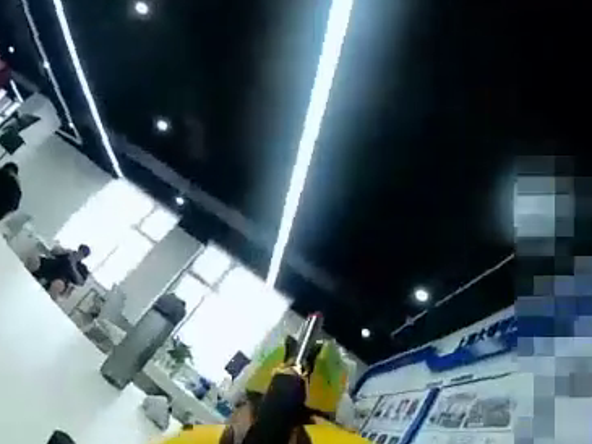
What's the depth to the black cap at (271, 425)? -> 0.3 feet
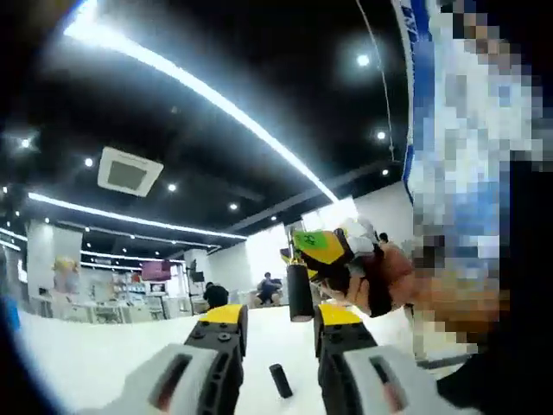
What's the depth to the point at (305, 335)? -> 1.3 feet
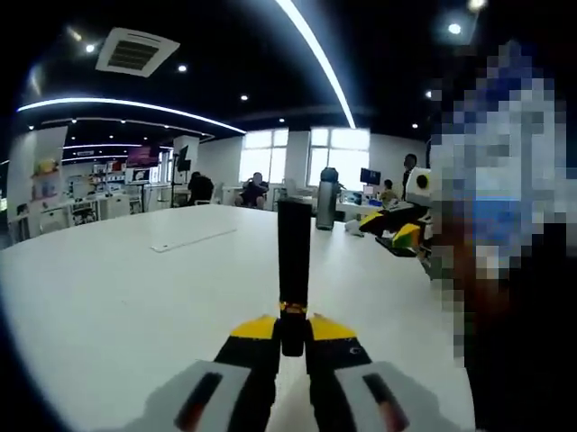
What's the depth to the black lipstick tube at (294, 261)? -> 0.3 feet
